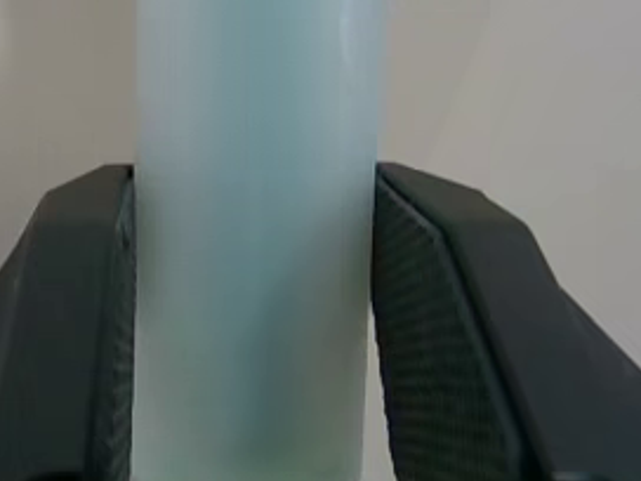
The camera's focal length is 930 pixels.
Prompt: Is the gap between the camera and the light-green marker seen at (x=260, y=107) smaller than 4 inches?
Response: yes

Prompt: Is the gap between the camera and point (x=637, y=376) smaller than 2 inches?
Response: no

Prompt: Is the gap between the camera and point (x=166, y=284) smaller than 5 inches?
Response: yes

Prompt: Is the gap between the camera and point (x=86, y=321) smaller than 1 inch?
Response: no

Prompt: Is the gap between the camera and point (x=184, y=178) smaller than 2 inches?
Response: no

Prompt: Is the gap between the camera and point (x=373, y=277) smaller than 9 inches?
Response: yes

